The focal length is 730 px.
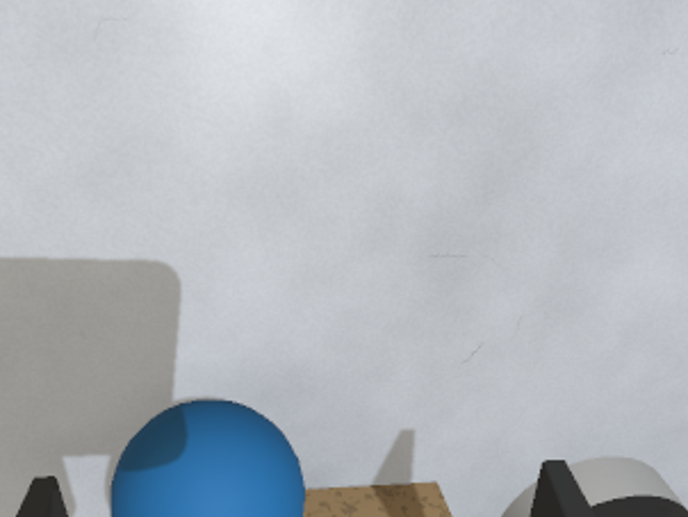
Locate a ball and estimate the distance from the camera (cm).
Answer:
(208, 499), 13.8 cm

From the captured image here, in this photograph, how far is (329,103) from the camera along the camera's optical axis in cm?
14.4

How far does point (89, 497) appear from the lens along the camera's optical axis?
0.18 m

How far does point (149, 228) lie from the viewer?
148mm

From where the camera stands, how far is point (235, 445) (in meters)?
0.14

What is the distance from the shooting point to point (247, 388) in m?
0.17

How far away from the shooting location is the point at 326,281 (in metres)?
0.16

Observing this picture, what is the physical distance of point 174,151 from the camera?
141 millimetres

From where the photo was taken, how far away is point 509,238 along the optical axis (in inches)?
6.64

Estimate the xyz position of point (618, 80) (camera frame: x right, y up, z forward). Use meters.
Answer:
(0.055, 0.036, 0.156)

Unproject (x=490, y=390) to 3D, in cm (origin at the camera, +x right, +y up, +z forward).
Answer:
(3.8, -3.4, 19.1)
